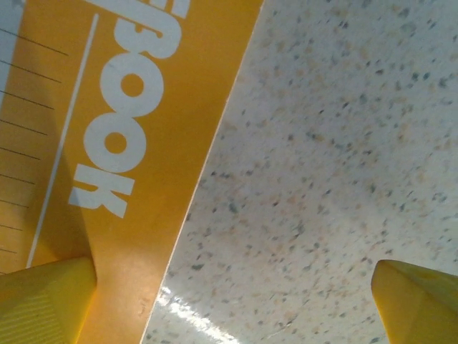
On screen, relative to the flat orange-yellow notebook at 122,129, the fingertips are lower.
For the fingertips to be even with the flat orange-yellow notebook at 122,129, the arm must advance 1.6 cm.
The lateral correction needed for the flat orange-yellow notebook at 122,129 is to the left.
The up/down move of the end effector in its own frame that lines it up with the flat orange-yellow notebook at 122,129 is 4.5 cm up.
